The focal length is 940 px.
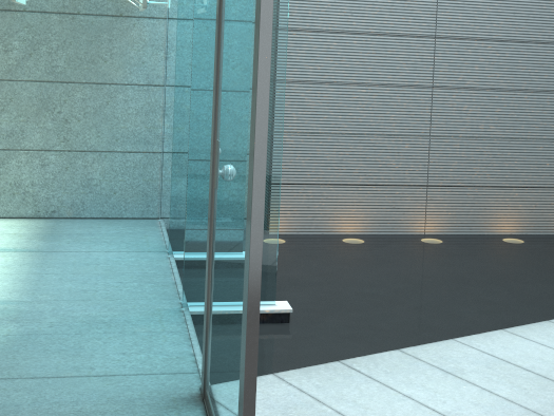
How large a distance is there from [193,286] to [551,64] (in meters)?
3.37

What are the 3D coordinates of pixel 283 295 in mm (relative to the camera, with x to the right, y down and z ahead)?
(31, 397, 4396)

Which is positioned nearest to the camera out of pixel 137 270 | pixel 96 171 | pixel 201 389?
pixel 201 389

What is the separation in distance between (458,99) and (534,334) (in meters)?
2.35

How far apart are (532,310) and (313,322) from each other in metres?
1.04

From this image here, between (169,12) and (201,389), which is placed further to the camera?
(169,12)

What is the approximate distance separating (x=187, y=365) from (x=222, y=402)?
2.37ft

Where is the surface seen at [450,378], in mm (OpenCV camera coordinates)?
(584, 570, 3210)

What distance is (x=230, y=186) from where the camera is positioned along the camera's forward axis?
2.46m

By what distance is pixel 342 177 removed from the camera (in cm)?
574

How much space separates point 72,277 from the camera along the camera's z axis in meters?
4.35

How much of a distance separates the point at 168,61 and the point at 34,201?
46.2 inches

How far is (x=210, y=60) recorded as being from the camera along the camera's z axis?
305cm

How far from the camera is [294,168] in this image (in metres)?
5.68

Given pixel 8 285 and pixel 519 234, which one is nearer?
pixel 8 285

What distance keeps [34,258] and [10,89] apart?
1.28m

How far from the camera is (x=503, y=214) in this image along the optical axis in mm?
5971

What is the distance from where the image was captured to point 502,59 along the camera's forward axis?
19.0ft

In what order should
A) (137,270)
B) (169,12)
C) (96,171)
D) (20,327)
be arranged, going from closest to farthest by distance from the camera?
(20,327), (137,270), (169,12), (96,171)

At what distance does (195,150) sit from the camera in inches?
138

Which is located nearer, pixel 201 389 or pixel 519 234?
pixel 201 389

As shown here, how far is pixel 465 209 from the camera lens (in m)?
5.92

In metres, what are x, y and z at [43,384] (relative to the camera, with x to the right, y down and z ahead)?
(-0.73, 0.54, 3.05)
